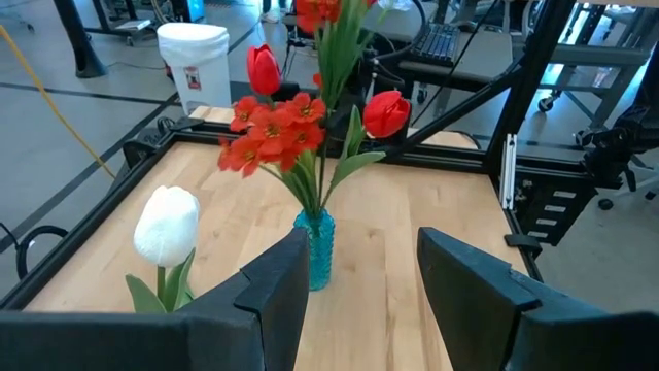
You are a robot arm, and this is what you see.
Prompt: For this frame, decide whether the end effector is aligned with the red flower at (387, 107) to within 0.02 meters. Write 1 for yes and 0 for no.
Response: 0

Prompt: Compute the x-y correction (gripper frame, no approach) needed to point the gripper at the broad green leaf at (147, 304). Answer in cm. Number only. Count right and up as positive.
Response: -11.5, -7.1

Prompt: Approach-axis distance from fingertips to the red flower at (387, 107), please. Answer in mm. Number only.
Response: 191

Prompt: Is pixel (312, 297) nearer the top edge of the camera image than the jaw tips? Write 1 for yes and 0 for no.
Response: 0

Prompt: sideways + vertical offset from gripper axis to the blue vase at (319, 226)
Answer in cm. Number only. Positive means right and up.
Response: -2.7, -13.8

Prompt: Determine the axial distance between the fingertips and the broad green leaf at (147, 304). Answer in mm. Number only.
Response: 58

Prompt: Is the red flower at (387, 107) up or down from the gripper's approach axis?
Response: up

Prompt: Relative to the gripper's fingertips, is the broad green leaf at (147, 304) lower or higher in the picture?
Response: lower

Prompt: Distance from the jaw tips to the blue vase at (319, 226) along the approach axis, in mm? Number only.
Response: 293

